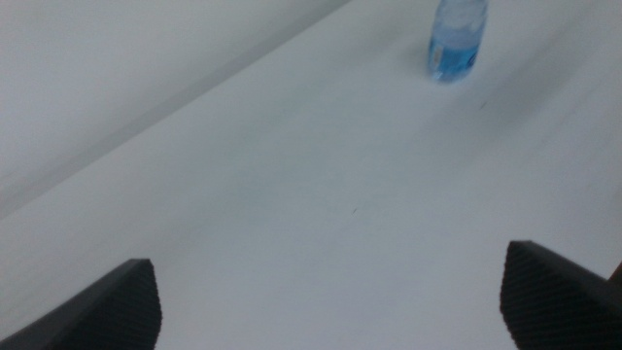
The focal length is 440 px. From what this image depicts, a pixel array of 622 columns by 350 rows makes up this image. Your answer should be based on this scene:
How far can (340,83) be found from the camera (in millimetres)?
623

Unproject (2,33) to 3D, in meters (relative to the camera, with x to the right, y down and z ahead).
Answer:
(-0.332, -0.153, 0.465)

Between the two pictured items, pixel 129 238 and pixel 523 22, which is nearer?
pixel 129 238

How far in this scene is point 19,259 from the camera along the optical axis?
0.507m

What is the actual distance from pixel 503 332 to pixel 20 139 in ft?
1.947

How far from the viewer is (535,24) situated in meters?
0.659

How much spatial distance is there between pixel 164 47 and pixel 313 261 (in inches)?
14.17

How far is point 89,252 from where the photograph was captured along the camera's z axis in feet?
1.651

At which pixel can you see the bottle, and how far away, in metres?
(457, 40), 0.564 metres

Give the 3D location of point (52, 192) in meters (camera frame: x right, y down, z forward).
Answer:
(-0.331, 0.019, 0.557)

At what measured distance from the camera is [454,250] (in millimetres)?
466

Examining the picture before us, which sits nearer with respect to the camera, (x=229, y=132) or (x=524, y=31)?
(x=229, y=132)

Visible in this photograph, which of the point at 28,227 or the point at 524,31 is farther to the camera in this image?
the point at 524,31

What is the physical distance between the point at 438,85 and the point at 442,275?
0.914ft

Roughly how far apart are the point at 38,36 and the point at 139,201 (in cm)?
21.4

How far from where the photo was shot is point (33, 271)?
496 millimetres

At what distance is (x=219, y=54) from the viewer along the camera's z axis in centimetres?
67.1

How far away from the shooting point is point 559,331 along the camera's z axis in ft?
0.308
